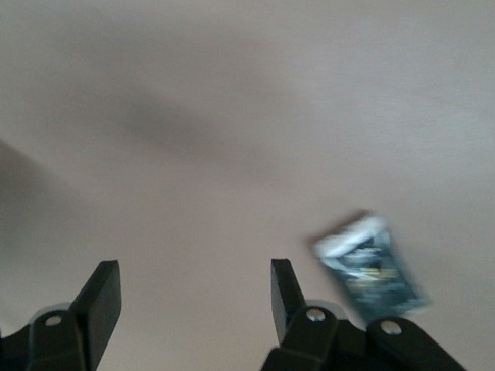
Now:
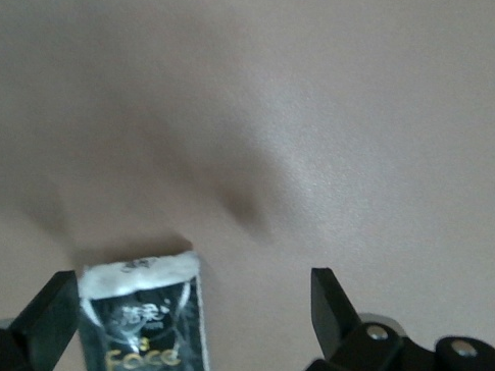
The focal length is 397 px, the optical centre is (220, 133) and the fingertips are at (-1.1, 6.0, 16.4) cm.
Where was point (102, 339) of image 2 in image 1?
[339, 274]
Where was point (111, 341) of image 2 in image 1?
[346, 275]
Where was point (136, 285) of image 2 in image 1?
[346, 242]
